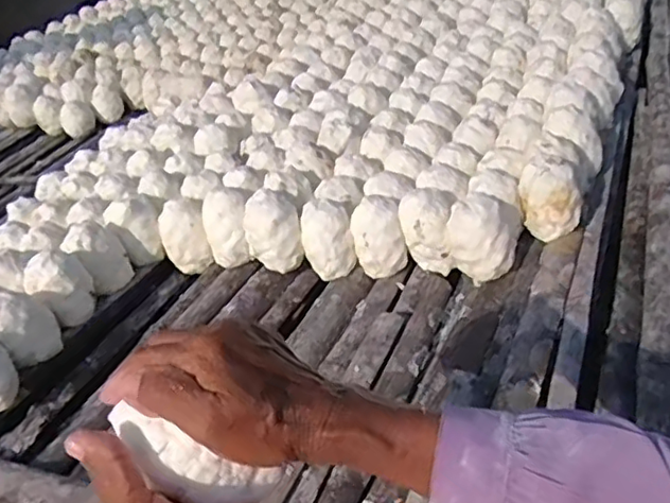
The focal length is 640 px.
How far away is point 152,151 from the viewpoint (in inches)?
43.47

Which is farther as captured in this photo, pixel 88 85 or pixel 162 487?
pixel 88 85

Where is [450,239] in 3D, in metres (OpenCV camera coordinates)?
(0.153, -0.016, 0.842)

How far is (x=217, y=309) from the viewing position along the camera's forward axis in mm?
898

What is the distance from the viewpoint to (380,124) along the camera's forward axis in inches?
42.34

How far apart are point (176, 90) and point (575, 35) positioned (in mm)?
811

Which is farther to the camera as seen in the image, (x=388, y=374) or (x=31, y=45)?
(x=31, y=45)

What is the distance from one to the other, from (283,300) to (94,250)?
10.84 inches

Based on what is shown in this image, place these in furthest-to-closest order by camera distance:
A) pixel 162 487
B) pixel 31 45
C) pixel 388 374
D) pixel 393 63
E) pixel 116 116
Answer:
pixel 31 45 → pixel 116 116 → pixel 393 63 → pixel 388 374 → pixel 162 487

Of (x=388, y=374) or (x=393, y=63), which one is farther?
(x=393, y=63)

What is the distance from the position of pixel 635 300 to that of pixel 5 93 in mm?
1394

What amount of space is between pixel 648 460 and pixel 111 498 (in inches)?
10.71

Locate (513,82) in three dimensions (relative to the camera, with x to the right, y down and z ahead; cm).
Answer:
(31.3, -29.6, 110.7)

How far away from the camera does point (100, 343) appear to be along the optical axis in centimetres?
90.0

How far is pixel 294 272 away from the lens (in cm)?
93.3

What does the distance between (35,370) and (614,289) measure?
2.460ft

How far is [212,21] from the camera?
1.684m

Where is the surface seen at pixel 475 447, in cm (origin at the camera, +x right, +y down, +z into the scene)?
(7.5, 10.4, 33.8)

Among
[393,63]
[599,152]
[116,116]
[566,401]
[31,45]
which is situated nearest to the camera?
[566,401]

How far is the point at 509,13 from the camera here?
1.354 m

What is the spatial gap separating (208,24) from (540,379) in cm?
135.4

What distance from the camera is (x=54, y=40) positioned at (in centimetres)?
176.1

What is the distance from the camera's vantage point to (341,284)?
2.948ft
